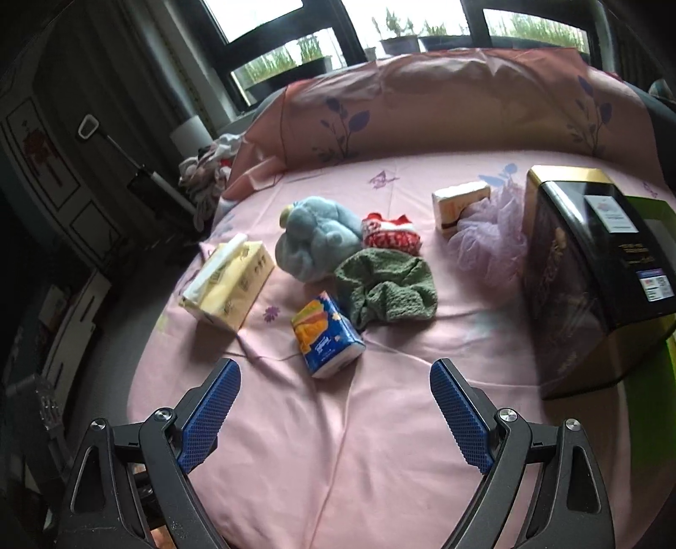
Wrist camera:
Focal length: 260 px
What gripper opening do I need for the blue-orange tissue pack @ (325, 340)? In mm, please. 55 millimetres.
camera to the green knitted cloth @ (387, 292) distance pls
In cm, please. 23.8 centimetres.
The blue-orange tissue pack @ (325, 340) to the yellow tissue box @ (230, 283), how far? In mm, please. 148 millimetres.
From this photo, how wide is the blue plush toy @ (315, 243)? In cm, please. 10.4 centimetres.
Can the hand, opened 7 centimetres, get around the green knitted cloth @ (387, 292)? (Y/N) N.
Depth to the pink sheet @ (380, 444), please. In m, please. 0.179 metres.
